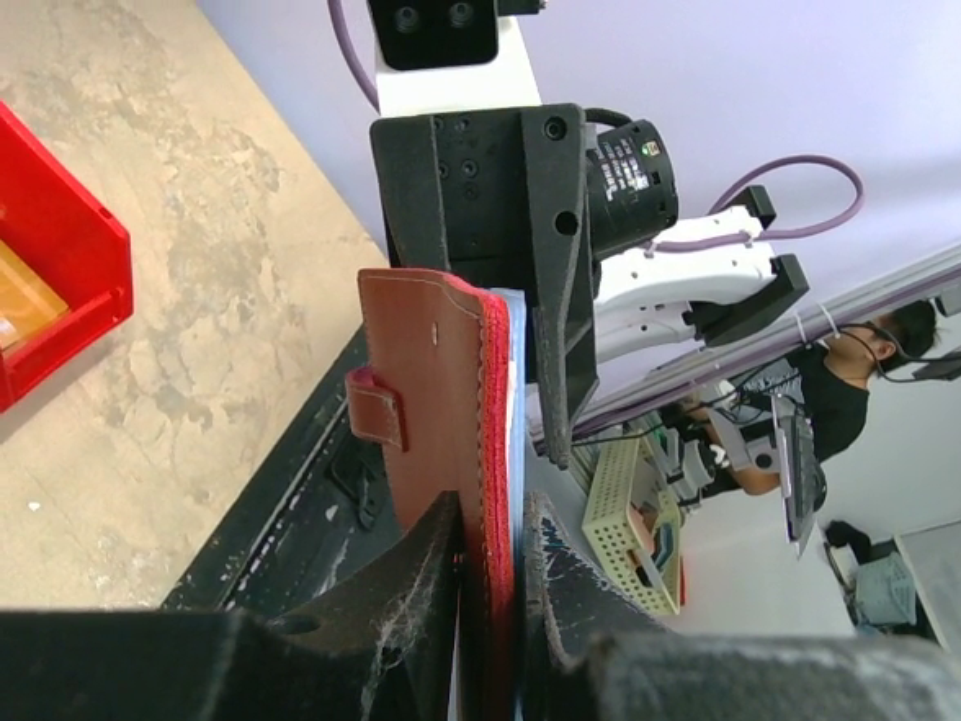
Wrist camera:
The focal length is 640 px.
The lateral correction needed for the red bin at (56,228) is to the left.
Looking down the gripper's axis, the fingertips are behind the red bin by 26.5 cm.
